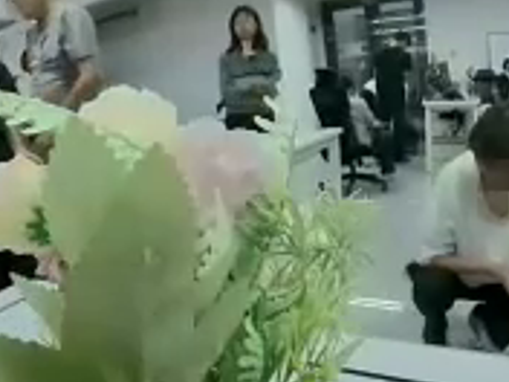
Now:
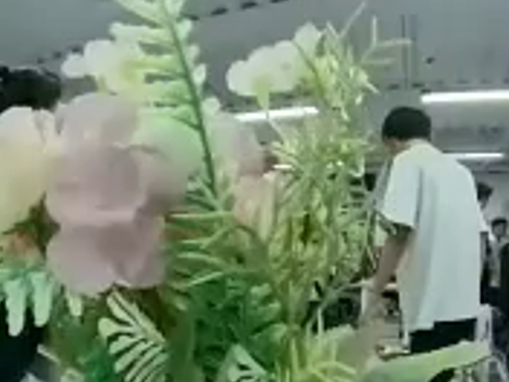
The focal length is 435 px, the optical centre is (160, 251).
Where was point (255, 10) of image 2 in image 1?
out of view
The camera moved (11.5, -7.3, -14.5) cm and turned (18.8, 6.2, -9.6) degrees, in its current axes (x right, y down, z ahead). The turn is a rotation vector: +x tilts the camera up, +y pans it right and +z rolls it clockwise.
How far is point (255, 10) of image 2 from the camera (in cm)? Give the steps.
In image 1: out of view, so can't triangulate
Estimated depth ~ 302.2 cm
